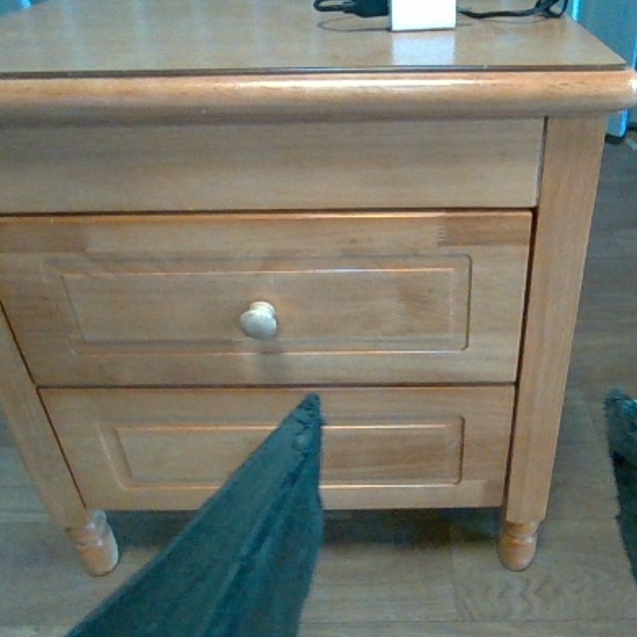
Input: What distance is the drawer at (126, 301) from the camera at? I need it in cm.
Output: 46.0 centimeters
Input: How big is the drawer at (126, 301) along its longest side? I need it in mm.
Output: 370 millimeters
